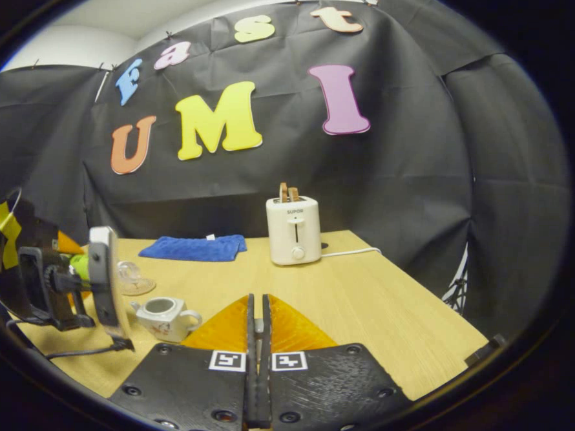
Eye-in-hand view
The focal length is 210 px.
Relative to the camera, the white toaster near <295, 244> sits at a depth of 19 inches.
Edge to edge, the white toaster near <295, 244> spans 5 inches.
